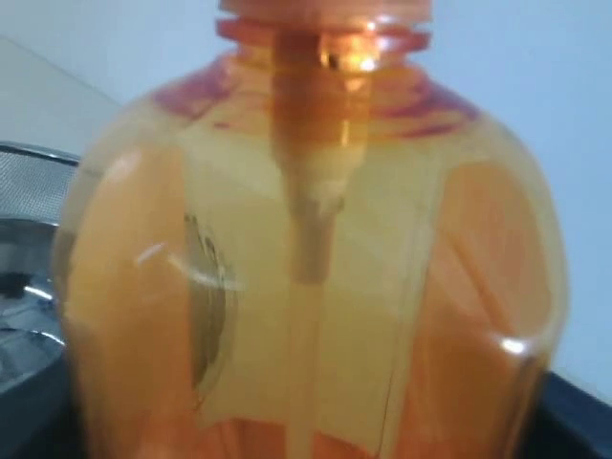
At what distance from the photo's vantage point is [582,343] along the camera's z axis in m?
0.431

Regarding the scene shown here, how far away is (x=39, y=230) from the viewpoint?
0.787 ft

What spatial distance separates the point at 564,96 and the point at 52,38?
2.091 ft

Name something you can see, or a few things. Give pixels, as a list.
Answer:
- translucent bottle (316, 288)

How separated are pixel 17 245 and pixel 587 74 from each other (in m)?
0.410

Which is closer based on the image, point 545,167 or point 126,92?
point 545,167

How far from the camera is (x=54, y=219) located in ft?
0.823

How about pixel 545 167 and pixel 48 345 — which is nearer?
pixel 48 345

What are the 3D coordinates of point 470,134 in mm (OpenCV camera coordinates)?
(147, -67, 419)

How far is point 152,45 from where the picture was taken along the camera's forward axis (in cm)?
57.7

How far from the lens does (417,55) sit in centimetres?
42.9

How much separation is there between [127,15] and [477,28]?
414 mm

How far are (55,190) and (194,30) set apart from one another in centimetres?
33.1

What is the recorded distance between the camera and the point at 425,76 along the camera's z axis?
0.431 meters

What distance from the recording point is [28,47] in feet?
2.235

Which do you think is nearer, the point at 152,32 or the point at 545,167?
the point at 545,167

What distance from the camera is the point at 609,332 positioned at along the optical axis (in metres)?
0.418

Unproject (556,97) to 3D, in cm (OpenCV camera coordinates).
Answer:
(20.6, -9.3, 39.0)
